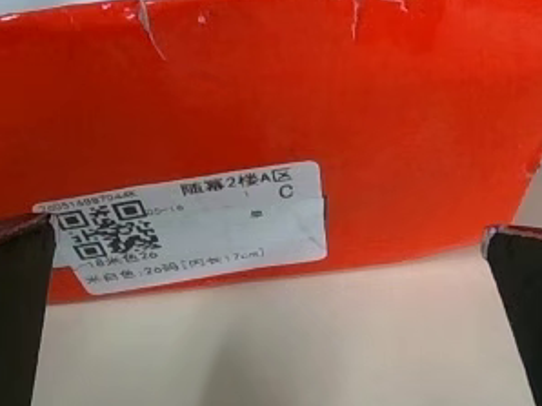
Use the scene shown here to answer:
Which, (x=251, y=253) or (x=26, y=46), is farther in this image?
(x=251, y=253)

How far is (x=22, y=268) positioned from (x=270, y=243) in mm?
63

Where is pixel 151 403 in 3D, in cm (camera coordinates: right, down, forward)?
(-2.3, 3.8, 13.7)

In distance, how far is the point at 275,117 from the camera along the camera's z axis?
0.372 feet

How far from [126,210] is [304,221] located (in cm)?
3.3

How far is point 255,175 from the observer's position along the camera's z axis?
123 millimetres

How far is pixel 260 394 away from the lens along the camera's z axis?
0.137m

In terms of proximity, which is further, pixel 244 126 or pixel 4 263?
pixel 244 126

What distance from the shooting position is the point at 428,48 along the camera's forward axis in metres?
0.108

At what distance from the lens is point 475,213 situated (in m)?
0.143

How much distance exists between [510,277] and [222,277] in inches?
2.58

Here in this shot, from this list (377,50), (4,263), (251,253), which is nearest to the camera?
(4,263)

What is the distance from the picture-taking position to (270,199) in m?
0.129

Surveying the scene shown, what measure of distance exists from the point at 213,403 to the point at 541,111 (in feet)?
0.257

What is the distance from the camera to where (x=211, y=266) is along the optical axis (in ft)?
0.472

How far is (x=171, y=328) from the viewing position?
147 mm

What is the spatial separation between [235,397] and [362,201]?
44 mm

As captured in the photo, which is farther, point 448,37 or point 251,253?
point 251,253

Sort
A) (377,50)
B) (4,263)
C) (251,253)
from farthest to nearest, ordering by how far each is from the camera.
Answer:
(251,253), (377,50), (4,263)

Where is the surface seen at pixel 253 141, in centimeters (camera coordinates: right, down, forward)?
(-0.3, -1.0, 11.7)

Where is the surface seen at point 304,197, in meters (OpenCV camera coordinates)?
(0.006, -0.001, 0.130)

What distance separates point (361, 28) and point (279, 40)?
0.012 m

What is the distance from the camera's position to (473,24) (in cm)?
10.7
